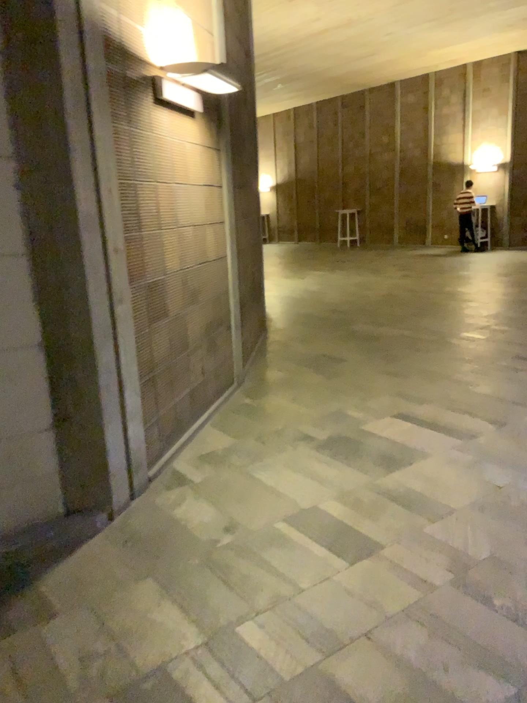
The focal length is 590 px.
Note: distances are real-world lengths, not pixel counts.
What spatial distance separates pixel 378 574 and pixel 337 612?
278 mm

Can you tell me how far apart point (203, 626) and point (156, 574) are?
384 mm

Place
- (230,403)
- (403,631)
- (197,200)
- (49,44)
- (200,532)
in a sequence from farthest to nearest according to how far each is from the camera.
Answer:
(230,403) → (197,200) → (200,532) → (49,44) → (403,631)

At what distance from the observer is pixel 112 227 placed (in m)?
2.72

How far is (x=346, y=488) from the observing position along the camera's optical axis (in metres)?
2.98

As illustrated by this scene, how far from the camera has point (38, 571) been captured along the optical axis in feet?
7.90

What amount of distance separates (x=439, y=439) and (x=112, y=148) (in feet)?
7.97

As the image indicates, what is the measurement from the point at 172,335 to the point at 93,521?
1.19 metres

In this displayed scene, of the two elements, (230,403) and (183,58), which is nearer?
(183,58)

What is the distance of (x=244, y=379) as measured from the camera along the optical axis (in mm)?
4910

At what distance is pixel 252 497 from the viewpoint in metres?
2.95

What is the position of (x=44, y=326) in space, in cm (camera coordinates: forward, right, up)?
(257, -96, 7)

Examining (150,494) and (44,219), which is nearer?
(44,219)

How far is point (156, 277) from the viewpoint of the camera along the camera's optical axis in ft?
10.6

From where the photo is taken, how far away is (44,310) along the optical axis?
2553 millimetres

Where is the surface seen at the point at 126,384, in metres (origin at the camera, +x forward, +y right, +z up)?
(2.94, -0.68, -0.20)

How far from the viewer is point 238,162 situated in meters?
4.85

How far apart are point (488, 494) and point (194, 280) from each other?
2164mm

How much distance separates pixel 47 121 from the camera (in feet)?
7.80

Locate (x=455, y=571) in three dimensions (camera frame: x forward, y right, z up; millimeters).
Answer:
(2266, 745, -876)

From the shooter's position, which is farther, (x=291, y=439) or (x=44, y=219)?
(x=291, y=439)

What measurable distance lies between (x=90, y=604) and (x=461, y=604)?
1.35m

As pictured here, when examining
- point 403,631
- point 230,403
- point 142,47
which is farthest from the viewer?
point 230,403
